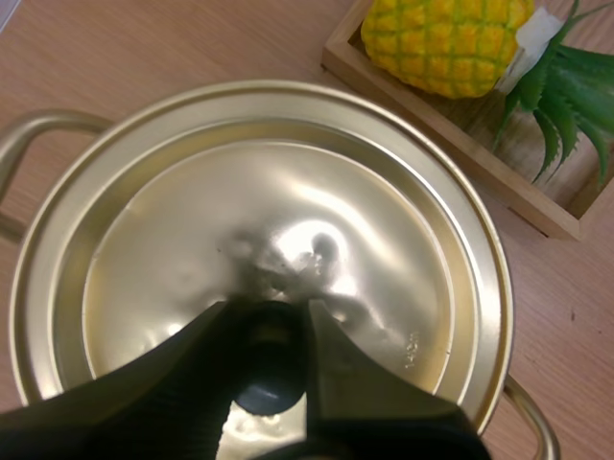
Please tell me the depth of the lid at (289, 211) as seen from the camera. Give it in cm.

Along the camera's viewing axis, the lid at (289, 211) is 13.6 cm out.

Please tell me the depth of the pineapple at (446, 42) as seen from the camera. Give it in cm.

Along the camera's viewing axis, the pineapple at (446, 42) is 14.3 cm out.

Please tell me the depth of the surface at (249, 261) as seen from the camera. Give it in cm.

Along the camera's viewing axis, the surface at (249, 261) is 13.8 cm out.

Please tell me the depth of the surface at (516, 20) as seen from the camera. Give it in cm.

Along the camera's viewing axis, the surface at (516, 20) is 13.7 cm out.

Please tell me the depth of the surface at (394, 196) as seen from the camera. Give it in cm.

Along the camera's viewing axis, the surface at (394, 196) is 13.7 cm out.

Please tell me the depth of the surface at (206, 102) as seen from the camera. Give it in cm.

Along the camera's viewing axis, the surface at (206, 102) is 12.7 cm out.

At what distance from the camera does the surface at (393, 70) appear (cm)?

Seen from the camera, the surface at (393, 70) lies at a depth of 16.5 cm.

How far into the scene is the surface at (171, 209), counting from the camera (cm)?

The surface at (171, 209) has a depth from the camera of 13.5 cm.

